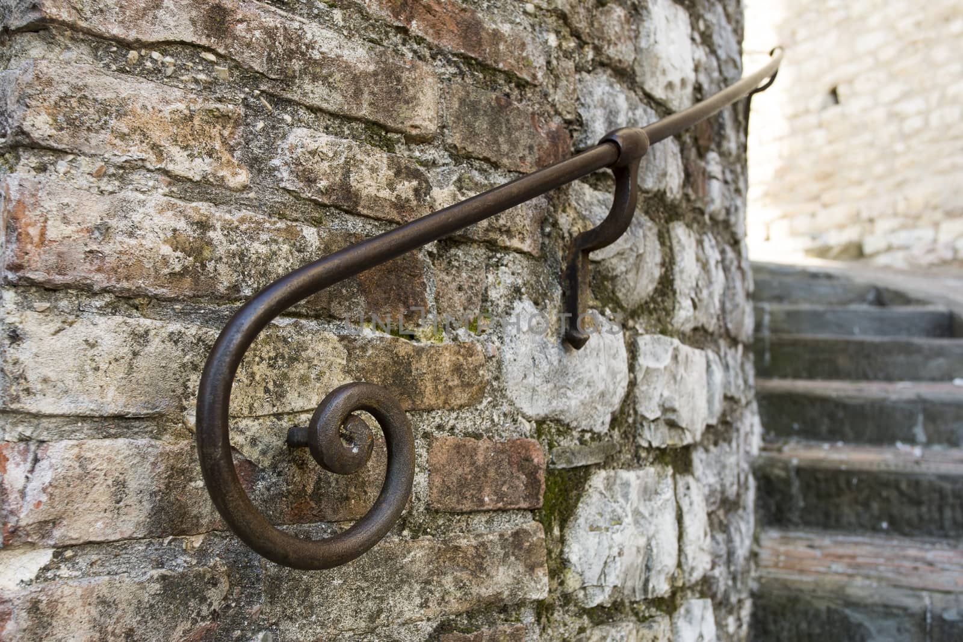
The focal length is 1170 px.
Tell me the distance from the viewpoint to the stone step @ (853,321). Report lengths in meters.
Roughly 3.902 meters.
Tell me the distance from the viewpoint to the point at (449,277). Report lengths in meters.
Roughly 1.627 meters.
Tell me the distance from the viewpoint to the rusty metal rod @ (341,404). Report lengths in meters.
Roughly 1.376 meters.
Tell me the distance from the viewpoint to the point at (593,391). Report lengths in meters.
Roughly 1.786 meters.
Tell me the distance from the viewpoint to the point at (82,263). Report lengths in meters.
Roughly 1.328 meters.
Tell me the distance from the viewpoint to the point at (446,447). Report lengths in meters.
Roughly 1.598 meters.
